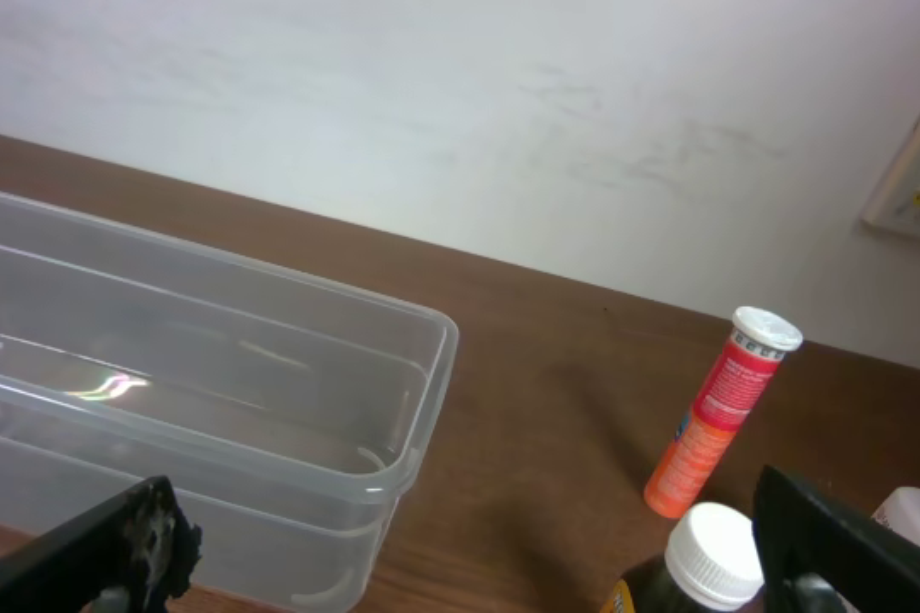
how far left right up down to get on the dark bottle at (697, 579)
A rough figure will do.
Right 82 mm; down 84 mm.
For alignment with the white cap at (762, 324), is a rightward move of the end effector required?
Yes.
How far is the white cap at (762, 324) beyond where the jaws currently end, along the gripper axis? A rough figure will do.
180 mm.
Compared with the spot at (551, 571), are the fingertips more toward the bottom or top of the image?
Top.
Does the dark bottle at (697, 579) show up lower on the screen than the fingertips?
Yes.
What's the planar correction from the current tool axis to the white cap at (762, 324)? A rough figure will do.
Right 161 mm; down 54 mm.
